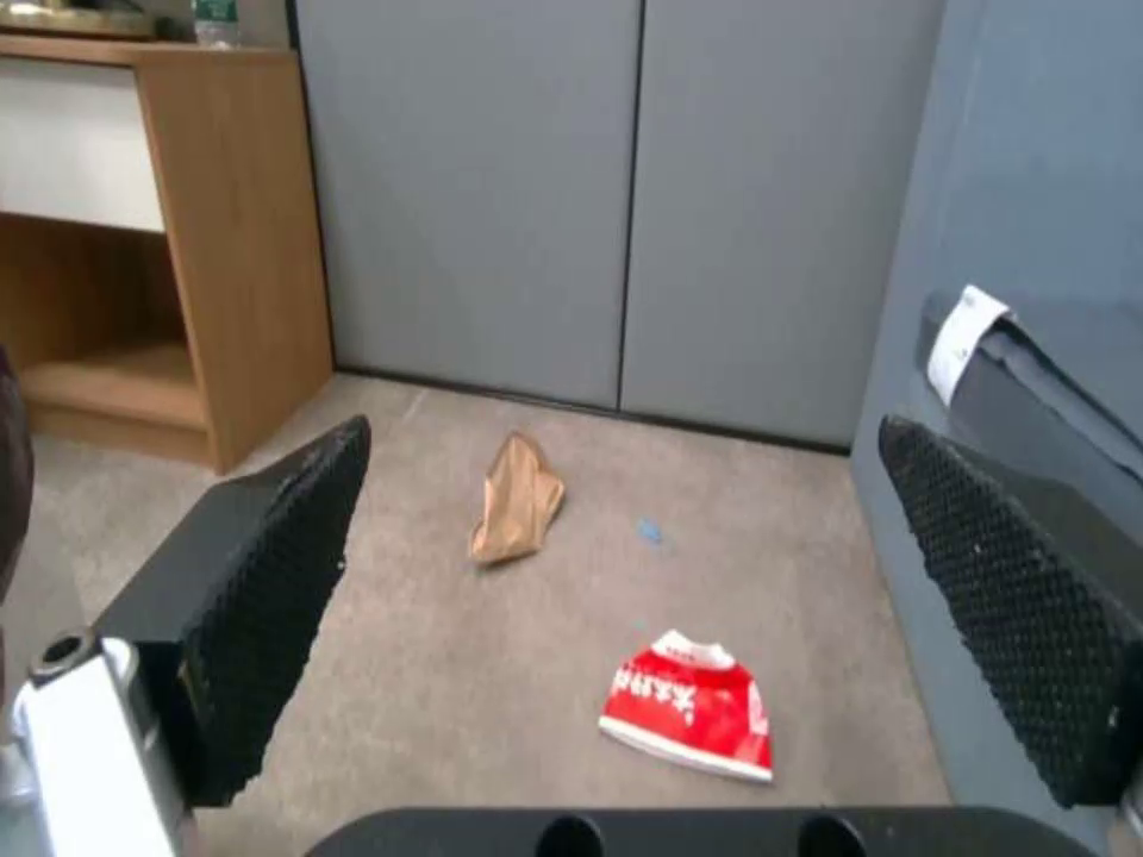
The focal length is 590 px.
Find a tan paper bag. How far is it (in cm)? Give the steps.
Pixel: (514, 512)
Opposite edges: (486, 566), (542, 452)
Apparent size = √((542 − 486)² + (566 − 452)²) = 127 px
Real size ≈ 19.1 cm
Distance = focal length × real size ÷ apparent size = 590 × 19.1 ÷ 127 = 88.7 cm
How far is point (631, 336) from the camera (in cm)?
105.9
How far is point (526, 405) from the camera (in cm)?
112.4
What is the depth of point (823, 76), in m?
0.871
